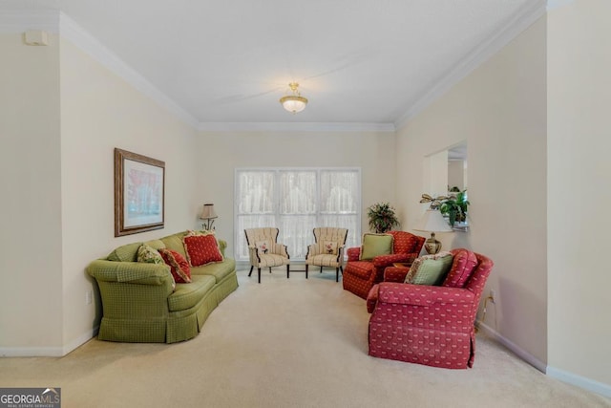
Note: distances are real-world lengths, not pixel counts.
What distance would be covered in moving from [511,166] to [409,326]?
1771 mm

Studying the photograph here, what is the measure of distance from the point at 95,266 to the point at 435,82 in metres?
4.67

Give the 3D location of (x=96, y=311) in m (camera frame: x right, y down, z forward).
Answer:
(-2.22, 1.15, 3.24)

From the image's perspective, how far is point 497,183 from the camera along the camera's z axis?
3.08 m

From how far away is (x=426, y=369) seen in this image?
2592 millimetres

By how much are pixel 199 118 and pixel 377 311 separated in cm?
496

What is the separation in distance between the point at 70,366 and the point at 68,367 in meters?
0.02

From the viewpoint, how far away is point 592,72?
2.30m

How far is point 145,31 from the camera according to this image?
9.66ft

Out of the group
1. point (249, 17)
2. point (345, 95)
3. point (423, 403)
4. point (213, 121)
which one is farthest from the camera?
point (213, 121)

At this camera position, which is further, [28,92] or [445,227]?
[445,227]

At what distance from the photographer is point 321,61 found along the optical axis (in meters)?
3.54

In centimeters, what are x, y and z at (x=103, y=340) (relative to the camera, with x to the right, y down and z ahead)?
(-205, 139, 309)

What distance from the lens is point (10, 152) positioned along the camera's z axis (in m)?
2.76

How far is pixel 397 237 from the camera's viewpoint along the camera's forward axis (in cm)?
494

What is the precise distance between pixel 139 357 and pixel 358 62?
3.82 m

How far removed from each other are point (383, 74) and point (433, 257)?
2.43m

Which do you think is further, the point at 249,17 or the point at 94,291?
the point at 94,291

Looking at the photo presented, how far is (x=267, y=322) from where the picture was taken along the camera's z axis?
3621mm

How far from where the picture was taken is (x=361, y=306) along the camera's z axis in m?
4.18

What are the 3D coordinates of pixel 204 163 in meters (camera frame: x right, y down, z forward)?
(-2.09, -0.83, 6.32)

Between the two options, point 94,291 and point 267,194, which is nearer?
point 94,291

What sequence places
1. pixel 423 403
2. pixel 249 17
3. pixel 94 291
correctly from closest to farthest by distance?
1. pixel 423 403
2. pixel 249 17
3. pixel 94 291
